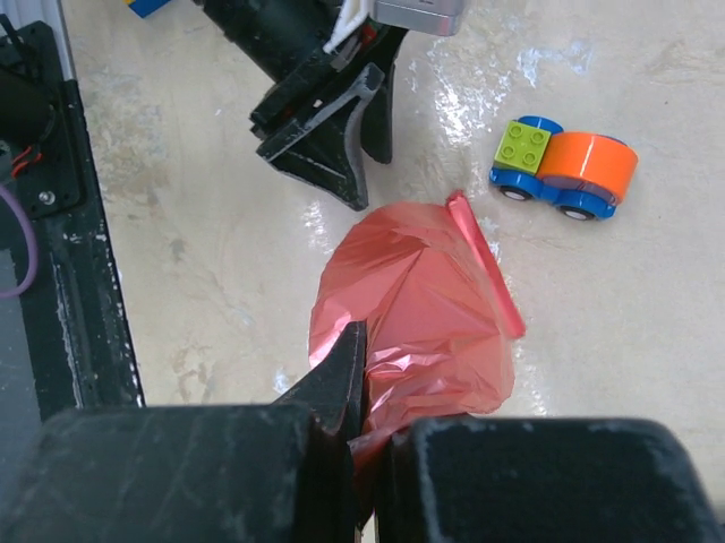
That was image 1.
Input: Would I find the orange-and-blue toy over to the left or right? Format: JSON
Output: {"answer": "right"}
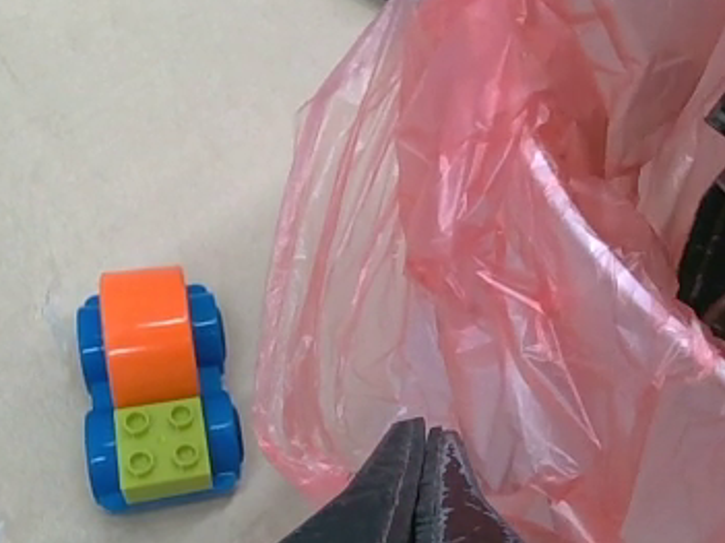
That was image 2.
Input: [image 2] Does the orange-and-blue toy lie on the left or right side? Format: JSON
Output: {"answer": "left"}
